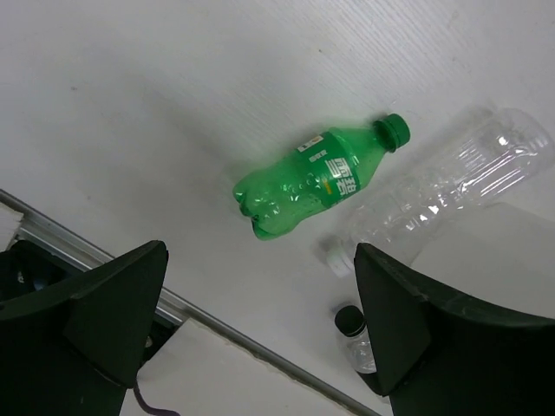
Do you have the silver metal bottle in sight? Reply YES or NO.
NO

